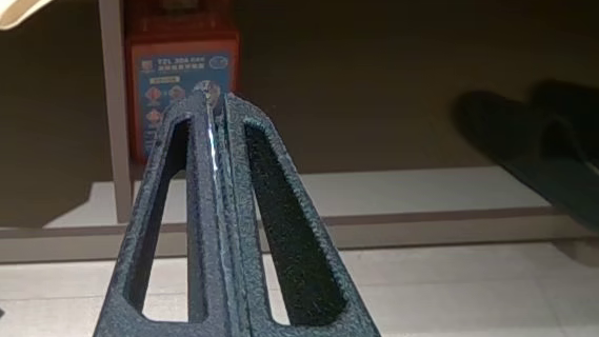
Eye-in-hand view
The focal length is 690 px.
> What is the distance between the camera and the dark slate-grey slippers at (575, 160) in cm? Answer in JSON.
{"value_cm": 100.6}
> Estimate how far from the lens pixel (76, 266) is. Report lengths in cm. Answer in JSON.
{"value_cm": 87.3}
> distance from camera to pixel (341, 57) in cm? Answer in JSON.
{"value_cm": 112.9}
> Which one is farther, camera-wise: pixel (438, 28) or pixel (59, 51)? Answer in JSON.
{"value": "pixel (438, 28)"}
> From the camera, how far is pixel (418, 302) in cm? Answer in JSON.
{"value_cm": 92.2}
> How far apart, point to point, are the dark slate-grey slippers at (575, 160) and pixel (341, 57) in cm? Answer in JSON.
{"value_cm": 36.0}
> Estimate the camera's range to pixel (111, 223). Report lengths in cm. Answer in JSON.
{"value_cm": 83.3}
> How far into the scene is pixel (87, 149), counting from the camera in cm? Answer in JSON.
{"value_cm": 91.4}
